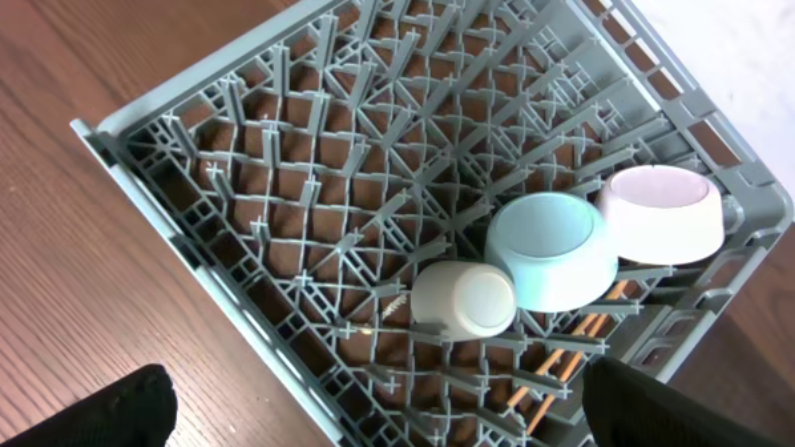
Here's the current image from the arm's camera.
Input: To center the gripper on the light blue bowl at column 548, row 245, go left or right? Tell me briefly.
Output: Right for the light blue bowl.
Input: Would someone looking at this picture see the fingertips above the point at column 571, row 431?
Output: Yes.
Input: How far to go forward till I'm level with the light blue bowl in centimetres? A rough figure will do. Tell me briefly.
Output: 25 cm ahead.
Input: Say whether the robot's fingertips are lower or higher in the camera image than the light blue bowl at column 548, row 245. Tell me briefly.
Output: The robot's fingertips are lower in the camera image.
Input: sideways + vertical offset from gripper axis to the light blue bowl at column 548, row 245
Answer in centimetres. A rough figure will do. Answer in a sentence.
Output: It's 15 cm right and 10 cm down in the gripper's frame.
